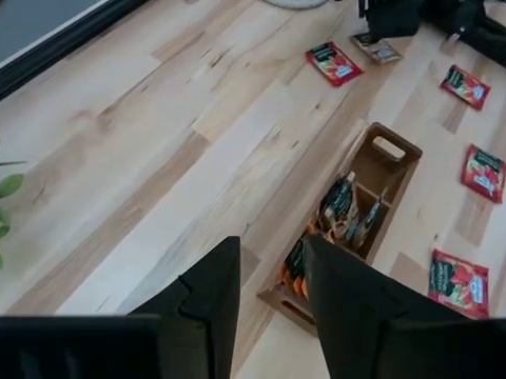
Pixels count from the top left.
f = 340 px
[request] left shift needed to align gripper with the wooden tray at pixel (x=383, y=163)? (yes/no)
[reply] no
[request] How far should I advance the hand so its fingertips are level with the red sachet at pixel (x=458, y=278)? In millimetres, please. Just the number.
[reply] 256
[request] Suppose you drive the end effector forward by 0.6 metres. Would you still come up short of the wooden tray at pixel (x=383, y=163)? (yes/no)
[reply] no
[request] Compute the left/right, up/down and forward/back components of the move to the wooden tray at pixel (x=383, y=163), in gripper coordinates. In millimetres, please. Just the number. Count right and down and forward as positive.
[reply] [170, 60, 332]
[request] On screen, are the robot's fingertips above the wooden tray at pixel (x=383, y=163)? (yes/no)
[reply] no
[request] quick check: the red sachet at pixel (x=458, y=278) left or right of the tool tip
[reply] right
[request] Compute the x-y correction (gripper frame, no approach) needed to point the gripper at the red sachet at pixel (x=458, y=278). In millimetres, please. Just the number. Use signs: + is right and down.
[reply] [250, 183]
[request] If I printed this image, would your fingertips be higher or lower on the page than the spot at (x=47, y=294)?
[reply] higher
